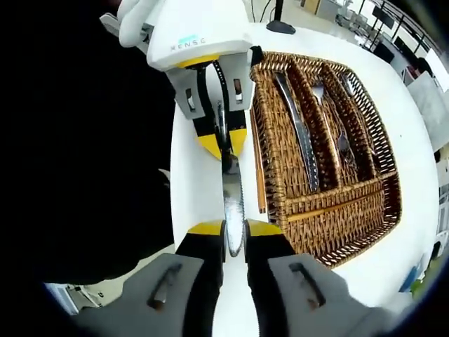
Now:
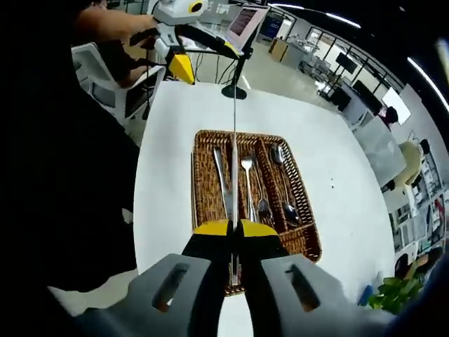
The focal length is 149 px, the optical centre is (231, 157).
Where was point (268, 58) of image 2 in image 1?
[302, 11]
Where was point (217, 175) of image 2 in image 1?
[283, 104]
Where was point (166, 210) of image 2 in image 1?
hidden
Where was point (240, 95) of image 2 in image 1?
[288, 30]
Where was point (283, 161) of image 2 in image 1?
[353, 94]
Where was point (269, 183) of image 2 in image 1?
[347, 116]
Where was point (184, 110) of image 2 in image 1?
hidden
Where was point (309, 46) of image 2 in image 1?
[342, 0]
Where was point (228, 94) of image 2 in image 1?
[275, 29]
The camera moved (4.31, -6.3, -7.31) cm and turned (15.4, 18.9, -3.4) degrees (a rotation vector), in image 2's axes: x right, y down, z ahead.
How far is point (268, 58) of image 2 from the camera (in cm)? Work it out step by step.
Match in image 1: (302, 11)
Lens distortion: too large to triangulate
Depth ~ 382.0 cm
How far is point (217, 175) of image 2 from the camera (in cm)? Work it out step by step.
Match in image 1: (283, 104)
Lens distortion: too large to triangulate
Depth ~ 33.9 cm
